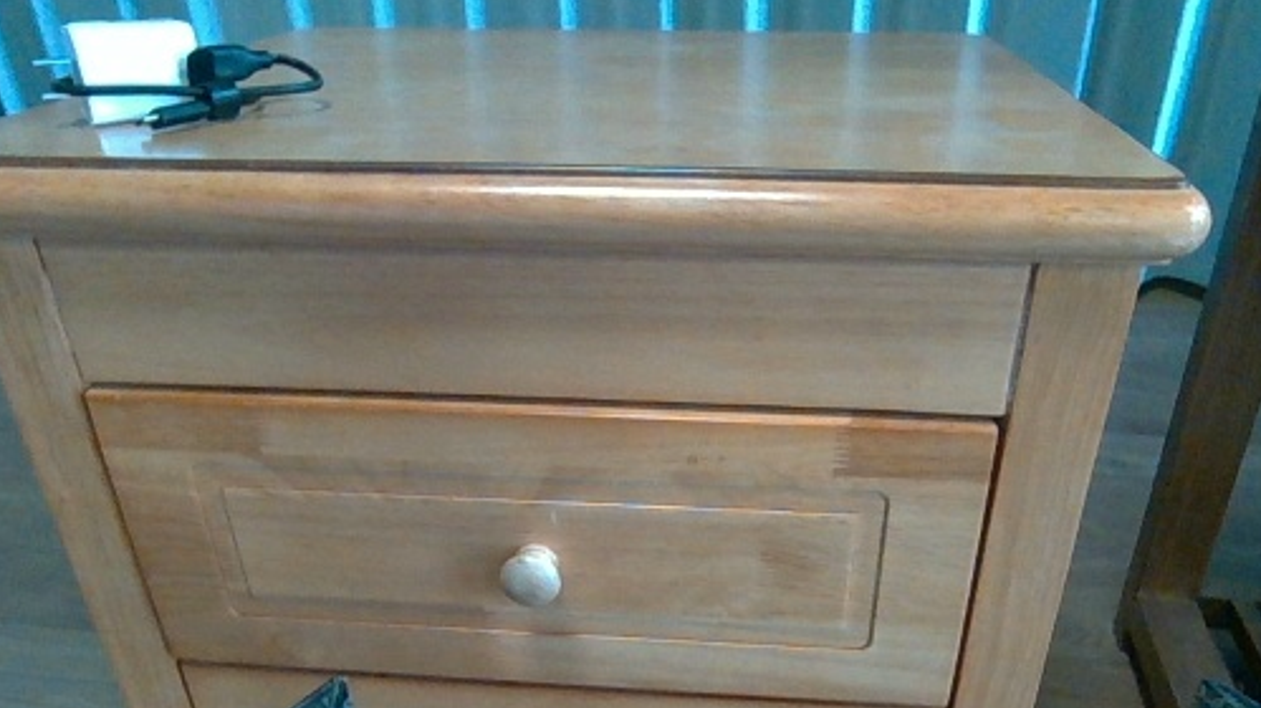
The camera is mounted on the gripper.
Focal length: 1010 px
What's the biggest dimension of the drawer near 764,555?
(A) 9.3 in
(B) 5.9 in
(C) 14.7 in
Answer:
C
